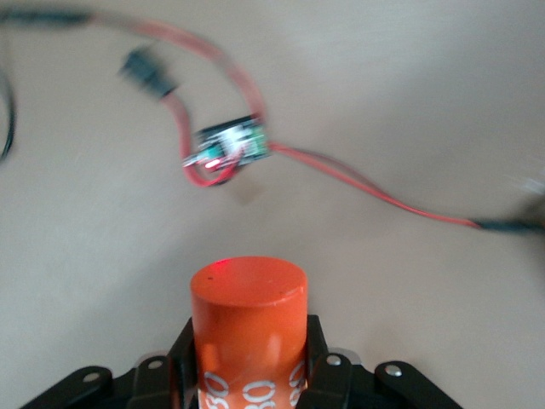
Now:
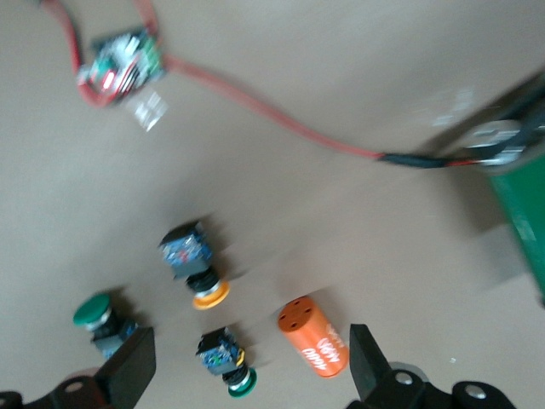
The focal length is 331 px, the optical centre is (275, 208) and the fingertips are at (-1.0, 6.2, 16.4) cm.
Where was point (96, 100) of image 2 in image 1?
[200, 182]
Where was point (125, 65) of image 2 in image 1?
[233, 151]
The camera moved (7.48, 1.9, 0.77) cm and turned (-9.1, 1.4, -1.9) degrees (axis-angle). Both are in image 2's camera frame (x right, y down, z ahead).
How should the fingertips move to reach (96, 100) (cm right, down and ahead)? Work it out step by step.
In image 1: (200, 182)
Lens distortion: small
Corrected for the turn = (200, 182) rotated by (9.1, -1.4, 1.9) degrees = (191, 125)
Disparity in x = 191 − 96 = 95 px
Pixels from centre = 191 − 275 = -84 px
Depth = (focal length × move right − pixels from centre × move ahead) ÷ disparity = (331 × 7.48 − (-84) × 0.77) ÷ 95 = (2475.88 − (-64.68)) ÷ 95 = 2540.56 ÷ 95 = 26.7 cm
Right of the camera ≈ -14.6 cm
Down from the camera ≈ -8.7 cm
Offset = (right, down, depth) − fingertips = (-14.6, -8.7, 26.7) − (-1.0, 6.2, 16.4) = (-13.6, -14.9, 10.3) cm
Would closing now pinch that exact spot? no
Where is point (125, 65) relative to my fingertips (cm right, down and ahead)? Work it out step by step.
In image 1: (233, 151)
Lens distortion: small
Corrected for the turn = (233, 151) rotated by (9.1, -1.4, 1.9) degrees = (226, 93)
Disparity in x = 226 − 125 = 101 px
Pixels from centre = 226 − 275 = -49 px
Depth = (focal length × move right − pixels from centre × move ahead) ÷ disparity = (331 × 7.48 − (-49) × 0.77) ÷ 101 = (2475.88 − (-37.73)) ÷ 101 = 2513.61 ÷ 101 = 24.9 cm
Right of the camera = (x − centre x) × depth ÷ focal length = (125 − 275) × 24.9 ÷ 331 = -11.3 cm
Down from the camera = (y − centre y) × depth ÷ focal length = (65 − 208) × 24.9 ÷ 331 = -10.8 cm
Offset = (right, down, depth) − fingertips = (-11.3, -10.8, 24.9) − (-1.0, 6.2, 16.4) = (-10.3, -17.0, 8.5) cm
Would closing now pinch that exact spot? no
